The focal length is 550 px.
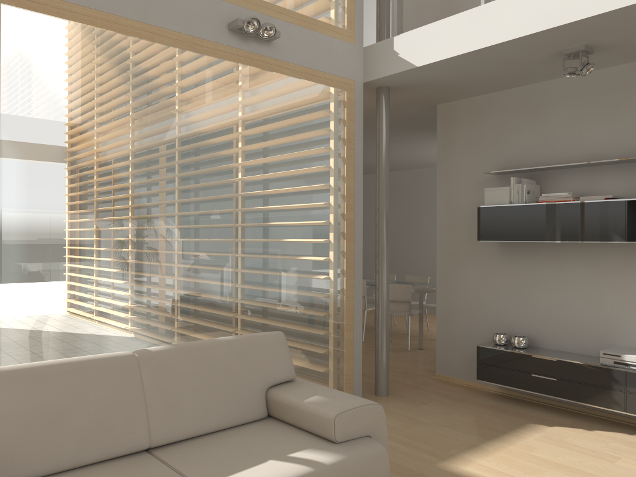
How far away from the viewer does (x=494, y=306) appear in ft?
16.3

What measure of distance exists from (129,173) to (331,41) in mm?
2045

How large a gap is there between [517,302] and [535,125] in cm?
153

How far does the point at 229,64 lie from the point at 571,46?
92.7 inches

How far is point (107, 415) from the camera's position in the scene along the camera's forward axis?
7.74 feet

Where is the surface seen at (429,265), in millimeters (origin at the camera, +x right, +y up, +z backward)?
(2062, -500, -10187)

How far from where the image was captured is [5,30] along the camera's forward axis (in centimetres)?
290

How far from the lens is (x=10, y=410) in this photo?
7.03 feet

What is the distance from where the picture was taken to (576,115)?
442 centimetres

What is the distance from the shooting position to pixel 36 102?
300 centimetres

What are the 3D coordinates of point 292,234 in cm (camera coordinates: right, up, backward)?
(-20, 3, -418)

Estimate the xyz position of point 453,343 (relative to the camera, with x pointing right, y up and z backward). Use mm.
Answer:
(1304, -1006, -5293)

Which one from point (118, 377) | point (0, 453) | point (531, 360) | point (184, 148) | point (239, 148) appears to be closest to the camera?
point (0, 453)

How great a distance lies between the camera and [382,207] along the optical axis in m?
4.79

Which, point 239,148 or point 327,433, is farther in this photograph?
point 239,148

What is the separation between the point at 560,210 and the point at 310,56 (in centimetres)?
227

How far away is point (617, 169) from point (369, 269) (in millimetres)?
7334

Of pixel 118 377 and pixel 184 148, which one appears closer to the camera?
pixel 118 377

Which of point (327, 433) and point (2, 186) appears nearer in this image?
point (327, 433)

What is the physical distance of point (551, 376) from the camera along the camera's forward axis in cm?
427

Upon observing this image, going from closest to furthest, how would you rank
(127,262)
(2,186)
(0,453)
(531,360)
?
(0,453)
(2,186)
(127,262)
(531,360)

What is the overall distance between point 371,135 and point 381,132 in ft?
7.65

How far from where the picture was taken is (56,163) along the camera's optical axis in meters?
3.07
